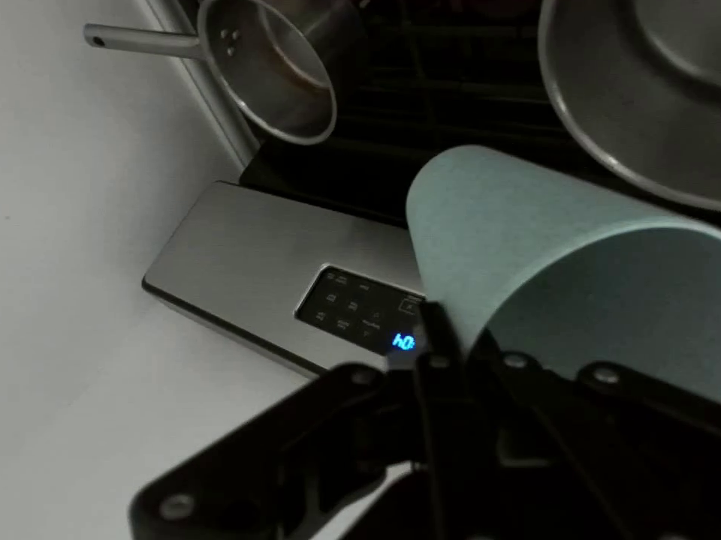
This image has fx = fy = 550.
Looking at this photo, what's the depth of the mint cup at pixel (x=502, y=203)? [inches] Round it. about 7 in
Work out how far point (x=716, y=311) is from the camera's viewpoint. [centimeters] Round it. about 17 cm
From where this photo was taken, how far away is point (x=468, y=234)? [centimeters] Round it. about 17 cm
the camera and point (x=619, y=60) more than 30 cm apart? yes
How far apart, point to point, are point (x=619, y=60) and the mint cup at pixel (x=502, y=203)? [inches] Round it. about 10 in
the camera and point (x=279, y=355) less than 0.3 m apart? no
